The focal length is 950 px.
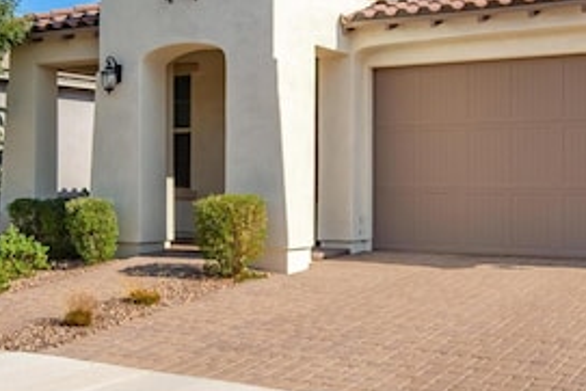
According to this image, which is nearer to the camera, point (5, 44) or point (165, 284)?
point (165, 284)

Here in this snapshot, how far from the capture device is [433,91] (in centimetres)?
1443

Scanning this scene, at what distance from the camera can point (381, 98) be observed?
14916mm

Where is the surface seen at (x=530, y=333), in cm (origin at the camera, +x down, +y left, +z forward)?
(130, -224, 895)

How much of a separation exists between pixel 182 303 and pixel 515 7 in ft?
20.5

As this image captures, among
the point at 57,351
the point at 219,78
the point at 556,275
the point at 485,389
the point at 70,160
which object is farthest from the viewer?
the point at 70,160

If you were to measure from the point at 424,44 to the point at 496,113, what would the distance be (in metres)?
1.51

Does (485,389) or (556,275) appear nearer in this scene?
(485,389)

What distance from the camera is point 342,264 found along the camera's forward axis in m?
13.6

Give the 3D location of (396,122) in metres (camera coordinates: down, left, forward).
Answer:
(-1.15, -1.62, 14.77)

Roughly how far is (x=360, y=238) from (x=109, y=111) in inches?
176

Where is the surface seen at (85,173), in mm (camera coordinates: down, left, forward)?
(-509, 4840, 22083)

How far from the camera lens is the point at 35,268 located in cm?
1378

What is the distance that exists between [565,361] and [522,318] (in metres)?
1.61

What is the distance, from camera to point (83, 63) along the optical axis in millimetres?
16632

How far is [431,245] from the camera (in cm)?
1454

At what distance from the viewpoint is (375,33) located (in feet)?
47.4

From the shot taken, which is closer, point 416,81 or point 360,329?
point 360,329

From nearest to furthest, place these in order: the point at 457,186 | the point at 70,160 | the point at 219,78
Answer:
1. the point at 457,186
2. the point at 219,78
3. the point at 70,160

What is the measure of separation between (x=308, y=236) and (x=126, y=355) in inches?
204

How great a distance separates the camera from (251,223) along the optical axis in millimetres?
12523

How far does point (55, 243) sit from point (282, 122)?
418 cm

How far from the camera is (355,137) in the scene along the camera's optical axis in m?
14.7
